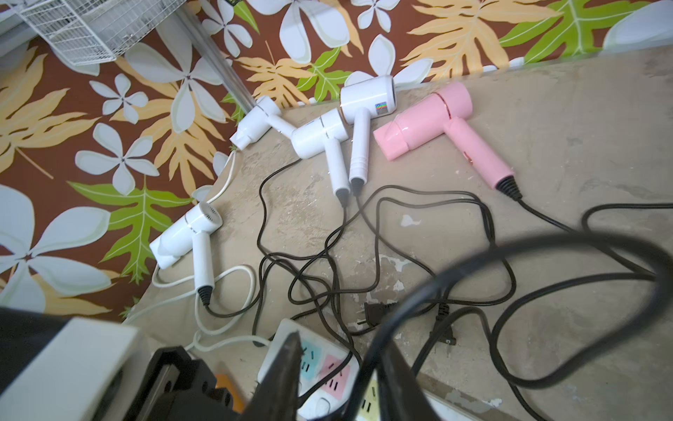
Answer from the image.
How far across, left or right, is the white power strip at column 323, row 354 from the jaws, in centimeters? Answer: 1.6 centimeters to the left
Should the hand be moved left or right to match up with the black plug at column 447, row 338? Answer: right
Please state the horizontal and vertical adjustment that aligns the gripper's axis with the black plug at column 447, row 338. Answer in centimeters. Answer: 12.5 centimeters to the right, then 15.0 centimeters down
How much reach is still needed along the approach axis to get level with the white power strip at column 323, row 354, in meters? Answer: 0.126 meters
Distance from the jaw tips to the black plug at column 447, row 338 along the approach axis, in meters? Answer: 0.116 meters
